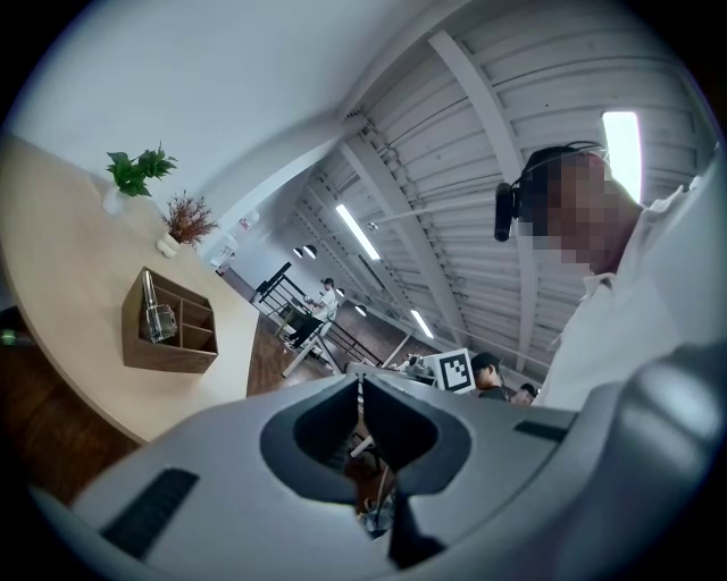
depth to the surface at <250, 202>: 1.43 m.
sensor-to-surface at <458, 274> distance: 2.68 m.
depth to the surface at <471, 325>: 3.49 m.
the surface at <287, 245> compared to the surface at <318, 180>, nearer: The surface at <318, 180>.
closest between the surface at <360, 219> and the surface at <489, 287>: The surface at <489, 287>.
